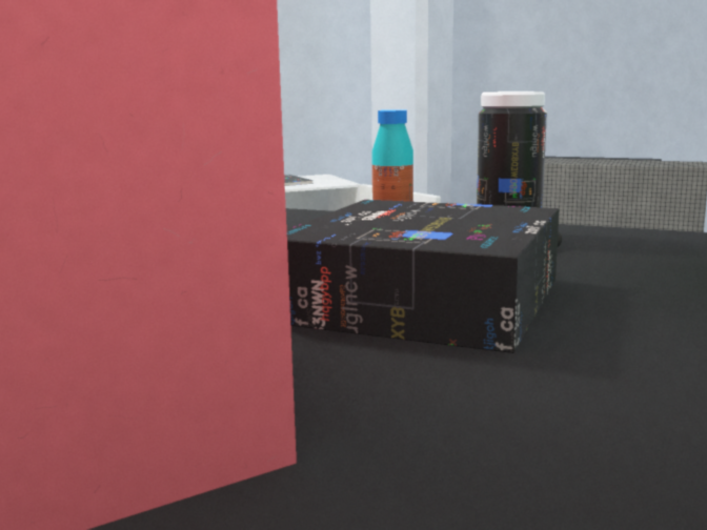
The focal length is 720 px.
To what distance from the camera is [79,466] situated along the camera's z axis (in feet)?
0.863

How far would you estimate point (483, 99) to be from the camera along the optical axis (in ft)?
2.375

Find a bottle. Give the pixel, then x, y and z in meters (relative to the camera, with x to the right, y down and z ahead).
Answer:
(392, 158), at (0.040, -0.108, 0.723)

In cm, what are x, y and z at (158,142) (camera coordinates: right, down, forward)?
(-6.9, -4.3, 25.5)

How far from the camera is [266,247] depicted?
28.5 centimetres

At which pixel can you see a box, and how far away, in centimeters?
[424, 271], 44.6 centimeters

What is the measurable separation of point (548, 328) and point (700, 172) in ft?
5.698

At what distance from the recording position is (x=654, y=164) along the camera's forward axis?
2062 mm

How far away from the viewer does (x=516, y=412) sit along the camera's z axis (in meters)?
0.357

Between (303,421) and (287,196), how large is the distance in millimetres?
1685

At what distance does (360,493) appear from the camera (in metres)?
0.289

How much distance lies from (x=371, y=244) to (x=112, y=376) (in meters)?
0.228

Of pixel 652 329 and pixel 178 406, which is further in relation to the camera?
pixel 652 329

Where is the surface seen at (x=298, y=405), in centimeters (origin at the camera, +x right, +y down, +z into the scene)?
(-2.9, 7.2, 37.0)

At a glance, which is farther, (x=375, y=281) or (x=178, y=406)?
(x=375, y=281)

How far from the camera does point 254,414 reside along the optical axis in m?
0.298

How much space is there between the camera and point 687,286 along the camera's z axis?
0.570 meters

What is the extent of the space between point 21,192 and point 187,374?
9.1 cm

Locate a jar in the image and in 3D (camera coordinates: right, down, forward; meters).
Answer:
[511,149], at (0.157, -0.114, 0.708)
